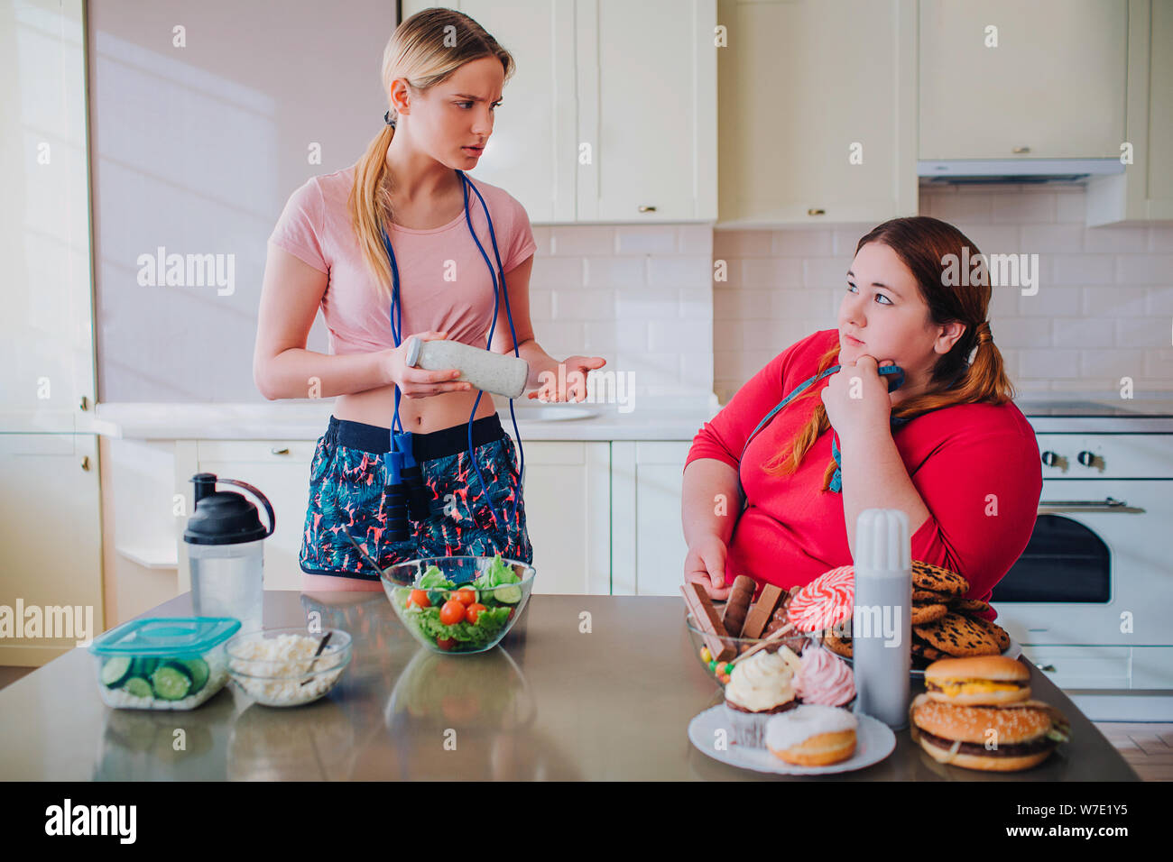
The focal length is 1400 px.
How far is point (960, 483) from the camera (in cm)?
171.2
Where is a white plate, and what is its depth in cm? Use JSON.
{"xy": [763, 760], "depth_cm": 128.2}
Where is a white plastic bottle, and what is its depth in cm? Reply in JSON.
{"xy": [882, 615], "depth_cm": 135.9}
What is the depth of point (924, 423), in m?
1.810
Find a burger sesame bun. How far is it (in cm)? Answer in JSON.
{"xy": [983, 759], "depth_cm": 127.2}
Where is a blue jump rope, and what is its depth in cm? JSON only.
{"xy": [403, 440], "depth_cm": 197.6}
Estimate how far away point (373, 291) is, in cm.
200.5
